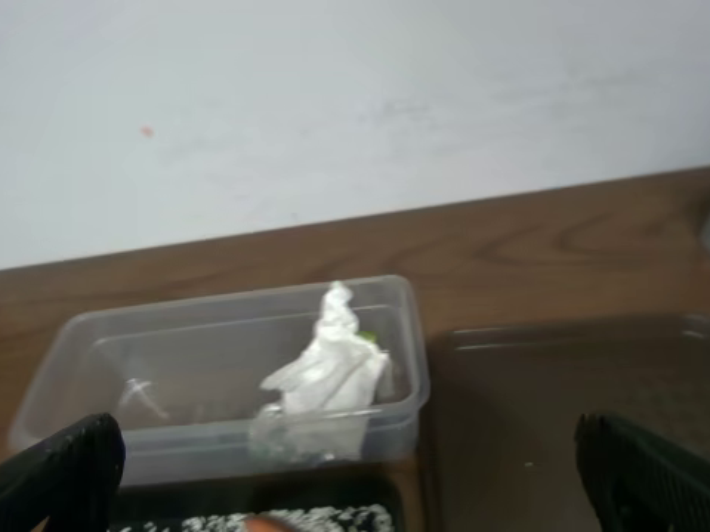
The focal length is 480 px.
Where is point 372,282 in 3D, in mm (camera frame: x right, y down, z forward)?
(15, 15, 426)

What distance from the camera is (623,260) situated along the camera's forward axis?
21.12 inches

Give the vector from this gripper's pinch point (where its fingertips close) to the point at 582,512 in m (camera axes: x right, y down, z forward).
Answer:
(0.172, 0.151, 0.264)

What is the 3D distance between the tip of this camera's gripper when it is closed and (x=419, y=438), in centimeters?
34.0

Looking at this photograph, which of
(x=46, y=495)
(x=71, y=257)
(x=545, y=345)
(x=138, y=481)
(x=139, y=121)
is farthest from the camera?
(x=71, y=257)

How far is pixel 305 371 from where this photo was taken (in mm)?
426

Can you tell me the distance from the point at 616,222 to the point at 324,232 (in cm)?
36.1

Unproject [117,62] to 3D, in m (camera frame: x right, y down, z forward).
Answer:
(-0.251, -0.215, 0.502)

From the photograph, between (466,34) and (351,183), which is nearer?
(466,34)

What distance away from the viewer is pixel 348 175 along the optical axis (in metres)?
0.610

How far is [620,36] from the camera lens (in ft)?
1.685

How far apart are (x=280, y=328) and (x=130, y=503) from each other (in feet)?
0.614

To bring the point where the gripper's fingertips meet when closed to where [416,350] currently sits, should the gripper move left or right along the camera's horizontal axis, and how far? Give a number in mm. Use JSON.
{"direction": "right", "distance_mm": 49}

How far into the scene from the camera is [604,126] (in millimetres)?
584

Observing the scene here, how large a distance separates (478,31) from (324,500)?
476mm

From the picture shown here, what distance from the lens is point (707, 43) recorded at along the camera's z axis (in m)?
0.524

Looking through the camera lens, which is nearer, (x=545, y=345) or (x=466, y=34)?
(x=545, y=345)

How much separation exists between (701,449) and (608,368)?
0.090 metres

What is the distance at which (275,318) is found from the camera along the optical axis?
453mm

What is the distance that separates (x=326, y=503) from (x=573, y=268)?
0.361 meters

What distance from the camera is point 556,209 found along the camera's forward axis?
61.3 cm

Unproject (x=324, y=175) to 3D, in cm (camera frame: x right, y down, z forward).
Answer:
(-3.8, -11.5, 60.8)

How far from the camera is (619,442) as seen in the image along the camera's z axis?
0.083m

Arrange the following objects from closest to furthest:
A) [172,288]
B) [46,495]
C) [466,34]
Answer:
1. [46,495]
2. [466,34]
3. [172,288]

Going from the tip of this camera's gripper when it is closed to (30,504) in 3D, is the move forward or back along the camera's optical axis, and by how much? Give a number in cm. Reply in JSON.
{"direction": "back", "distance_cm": 2.7}

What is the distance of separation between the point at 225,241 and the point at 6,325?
290 mm

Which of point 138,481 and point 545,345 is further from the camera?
point 545,345
